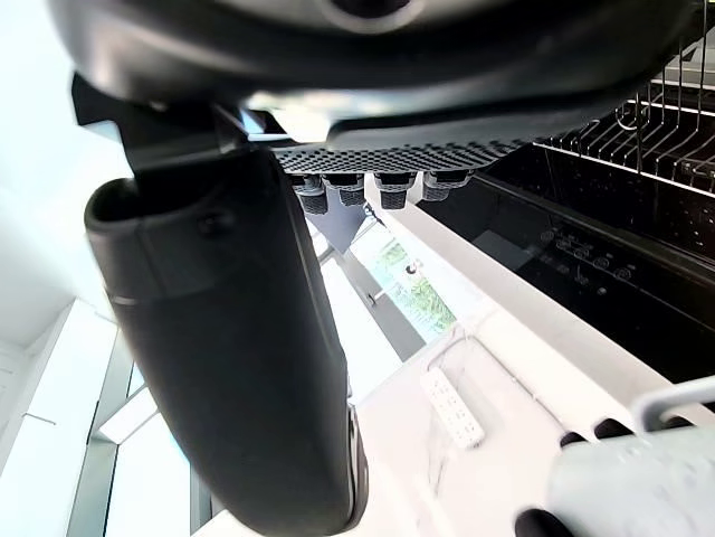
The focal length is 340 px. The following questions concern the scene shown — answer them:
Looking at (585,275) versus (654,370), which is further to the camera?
(585,275)

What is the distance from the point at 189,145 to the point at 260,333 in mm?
30

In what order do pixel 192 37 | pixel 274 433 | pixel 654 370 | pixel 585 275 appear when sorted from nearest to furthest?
pixel 192 37 → pixel 274 433 → pixel 654 370 → pixel 585 275

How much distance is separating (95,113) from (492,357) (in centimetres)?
99.9

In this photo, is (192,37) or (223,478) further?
(223,478)

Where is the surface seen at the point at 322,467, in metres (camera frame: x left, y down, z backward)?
(0.008, 0.040, -0.070)

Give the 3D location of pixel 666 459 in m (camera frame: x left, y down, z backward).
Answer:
(-0.108, 0.065, -0.117)

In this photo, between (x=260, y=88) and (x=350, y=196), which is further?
(x=350, y=196)

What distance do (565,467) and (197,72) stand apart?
8.17 inches

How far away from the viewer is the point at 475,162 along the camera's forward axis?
0.275ft

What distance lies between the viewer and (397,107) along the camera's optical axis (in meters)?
0.050

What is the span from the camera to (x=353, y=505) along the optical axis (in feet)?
0.272

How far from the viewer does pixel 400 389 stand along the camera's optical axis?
105.8cm

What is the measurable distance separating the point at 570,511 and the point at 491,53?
0.624 feet

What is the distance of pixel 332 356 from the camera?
6.7 cm

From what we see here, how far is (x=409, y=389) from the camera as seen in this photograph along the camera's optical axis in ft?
3.410

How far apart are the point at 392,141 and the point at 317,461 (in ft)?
0.210

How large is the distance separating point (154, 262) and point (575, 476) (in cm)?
19.4

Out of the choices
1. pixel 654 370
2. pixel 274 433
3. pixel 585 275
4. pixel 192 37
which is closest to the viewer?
pixel 192 37

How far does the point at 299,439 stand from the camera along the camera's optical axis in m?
0.064

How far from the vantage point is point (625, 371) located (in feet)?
0.957

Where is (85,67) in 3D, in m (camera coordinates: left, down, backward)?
(0.036, -0.027, -0.043)

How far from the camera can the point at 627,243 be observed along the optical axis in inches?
15.67
